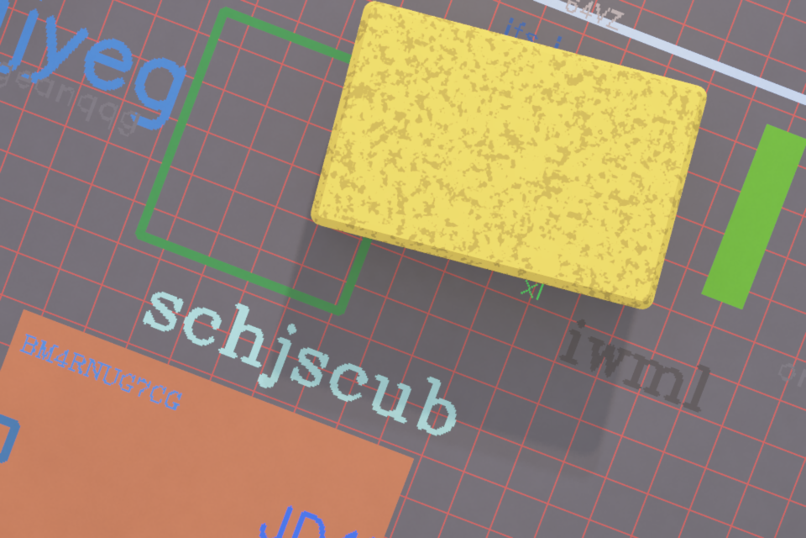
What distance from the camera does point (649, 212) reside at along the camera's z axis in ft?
1.006

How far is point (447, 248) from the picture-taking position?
30.7cm

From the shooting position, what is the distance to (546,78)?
0.306 m

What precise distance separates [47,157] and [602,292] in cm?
15.2

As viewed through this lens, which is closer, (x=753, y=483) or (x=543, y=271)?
(x=543, y=271)

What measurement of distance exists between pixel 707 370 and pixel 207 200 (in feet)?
0.465

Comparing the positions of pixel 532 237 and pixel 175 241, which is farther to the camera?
pixel 175 241

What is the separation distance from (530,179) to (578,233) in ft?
0.058

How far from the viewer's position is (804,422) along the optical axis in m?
0.341

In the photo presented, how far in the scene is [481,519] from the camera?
1.121 ft

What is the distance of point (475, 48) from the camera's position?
0.306 meters

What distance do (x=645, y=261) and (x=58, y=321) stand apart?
156mm

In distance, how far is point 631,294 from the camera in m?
0.307

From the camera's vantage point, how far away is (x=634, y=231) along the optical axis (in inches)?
12.08

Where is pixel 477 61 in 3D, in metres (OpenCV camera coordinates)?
(0.018, -0.050, 0.306)

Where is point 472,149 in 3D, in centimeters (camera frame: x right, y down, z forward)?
(1.7, -2.9, 30.7)

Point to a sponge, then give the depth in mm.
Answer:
(508, 155), 307 mm
